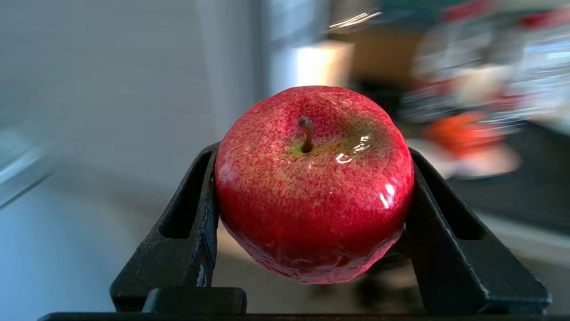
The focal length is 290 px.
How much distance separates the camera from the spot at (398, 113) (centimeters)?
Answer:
63
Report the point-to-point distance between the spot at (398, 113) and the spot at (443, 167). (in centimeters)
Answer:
18
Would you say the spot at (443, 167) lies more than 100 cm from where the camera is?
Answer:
No.
